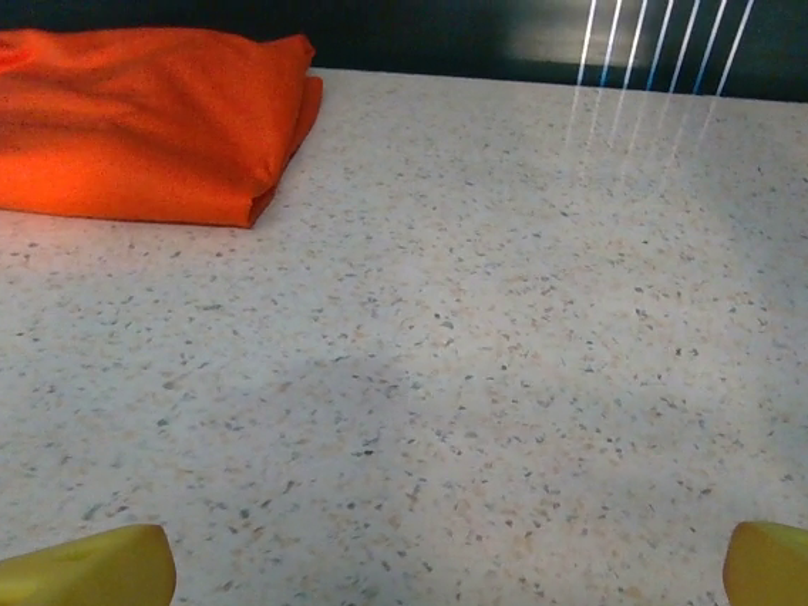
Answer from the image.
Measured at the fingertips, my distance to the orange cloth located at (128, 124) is 29.7cm.
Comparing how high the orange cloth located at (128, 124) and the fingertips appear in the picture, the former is higher.
